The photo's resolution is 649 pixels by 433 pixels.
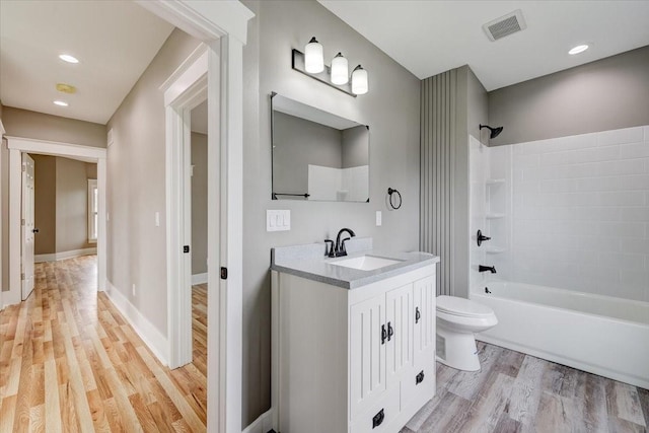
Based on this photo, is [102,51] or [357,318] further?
[102,51]

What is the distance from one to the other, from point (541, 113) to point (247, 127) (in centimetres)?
311

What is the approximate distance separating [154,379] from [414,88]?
131 inches

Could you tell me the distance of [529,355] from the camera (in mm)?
2443

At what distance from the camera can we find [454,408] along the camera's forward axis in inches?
70.4

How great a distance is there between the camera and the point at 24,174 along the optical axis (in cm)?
386

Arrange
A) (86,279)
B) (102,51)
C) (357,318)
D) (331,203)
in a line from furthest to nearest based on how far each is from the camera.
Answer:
1. (86,279)
2. (102,51)
3. (331,203)
4. (357,318)

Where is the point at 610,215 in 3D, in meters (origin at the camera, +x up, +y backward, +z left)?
(0.01, -2.67, -2.65)

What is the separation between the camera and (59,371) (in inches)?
83.8

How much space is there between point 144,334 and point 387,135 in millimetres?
2830

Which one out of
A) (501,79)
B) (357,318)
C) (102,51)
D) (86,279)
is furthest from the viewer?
(86,279)

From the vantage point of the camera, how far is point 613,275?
8.73 feet

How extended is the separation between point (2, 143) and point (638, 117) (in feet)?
22.0

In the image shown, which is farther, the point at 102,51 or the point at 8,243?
the point at 8,243

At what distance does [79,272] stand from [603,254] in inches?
306

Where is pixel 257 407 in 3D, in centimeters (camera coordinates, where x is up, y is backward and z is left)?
(-102, -154, 36)

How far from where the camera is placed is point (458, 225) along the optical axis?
2764 millimetres

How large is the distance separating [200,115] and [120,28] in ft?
5.43

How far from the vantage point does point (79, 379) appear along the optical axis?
2035 mm

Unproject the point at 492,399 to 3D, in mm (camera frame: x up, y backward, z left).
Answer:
(-1183, -1867, -1088)

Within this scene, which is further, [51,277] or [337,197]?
[51,277]

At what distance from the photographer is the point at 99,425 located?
1608mm

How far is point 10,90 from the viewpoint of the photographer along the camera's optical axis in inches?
122
